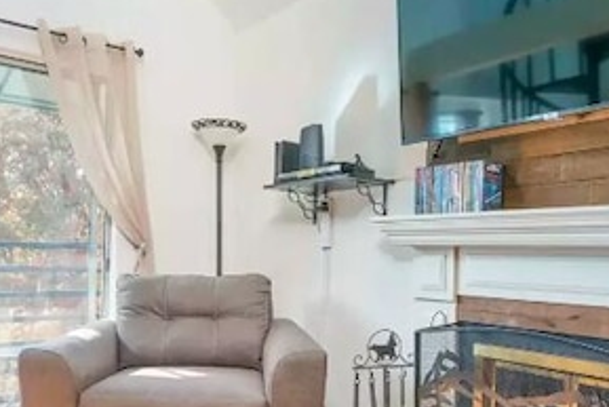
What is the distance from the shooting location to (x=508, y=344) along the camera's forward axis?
71.8 inches

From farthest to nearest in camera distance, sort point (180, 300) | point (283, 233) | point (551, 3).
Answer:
1. point (283, 233)
2. point (180, 300)
3. point (551, 3)

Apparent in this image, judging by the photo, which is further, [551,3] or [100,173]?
[100,173]

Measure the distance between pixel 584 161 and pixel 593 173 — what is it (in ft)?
0.16

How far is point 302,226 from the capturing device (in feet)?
9.19

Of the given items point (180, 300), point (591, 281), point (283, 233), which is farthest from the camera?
point (283, 233)

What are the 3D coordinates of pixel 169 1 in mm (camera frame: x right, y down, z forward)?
(-678, -1000, 2982)

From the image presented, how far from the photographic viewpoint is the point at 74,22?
268 centimetres

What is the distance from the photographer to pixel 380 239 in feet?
7.95

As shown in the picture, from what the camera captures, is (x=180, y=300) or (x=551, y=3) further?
(x=180, y=300)

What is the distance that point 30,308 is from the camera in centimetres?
263

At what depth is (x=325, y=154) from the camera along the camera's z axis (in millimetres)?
2682

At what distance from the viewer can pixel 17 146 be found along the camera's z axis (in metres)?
2.65

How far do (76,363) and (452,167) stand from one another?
140 cm

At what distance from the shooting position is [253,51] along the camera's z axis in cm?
318

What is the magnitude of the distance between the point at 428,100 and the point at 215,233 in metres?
1.57

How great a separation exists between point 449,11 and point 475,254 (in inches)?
31.1

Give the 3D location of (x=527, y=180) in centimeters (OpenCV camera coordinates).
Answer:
(71, -7, 194)

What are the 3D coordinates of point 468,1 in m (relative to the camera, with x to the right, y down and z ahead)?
(0.45, -0.56, 1.71)

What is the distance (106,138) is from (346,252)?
1.26 metres

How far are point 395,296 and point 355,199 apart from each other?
454 millimetres

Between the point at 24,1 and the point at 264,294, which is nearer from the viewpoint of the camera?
the point at 24,1

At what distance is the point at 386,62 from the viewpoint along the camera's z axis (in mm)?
2426
